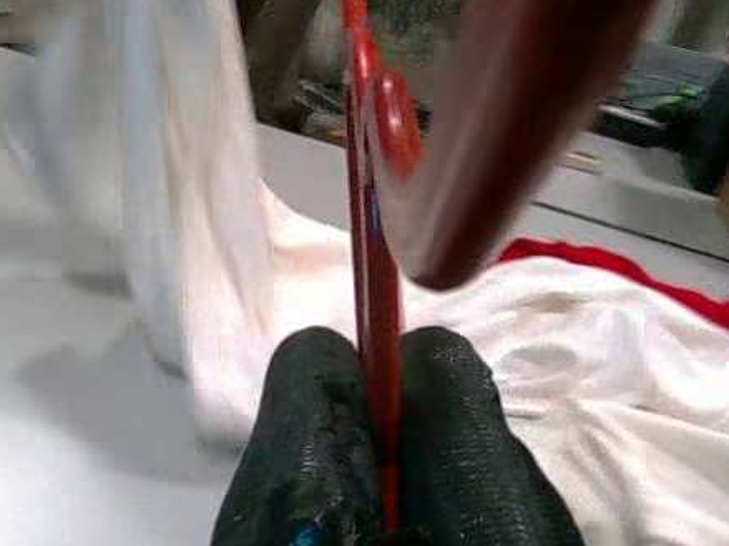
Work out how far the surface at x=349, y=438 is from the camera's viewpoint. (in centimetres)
6.8 cm
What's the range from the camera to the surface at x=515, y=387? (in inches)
11.5 in
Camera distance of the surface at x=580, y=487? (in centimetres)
25.5 cm
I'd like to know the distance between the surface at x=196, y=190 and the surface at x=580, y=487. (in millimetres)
204 mm
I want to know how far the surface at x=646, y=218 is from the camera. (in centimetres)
89.1 cm
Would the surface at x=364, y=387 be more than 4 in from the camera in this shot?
No
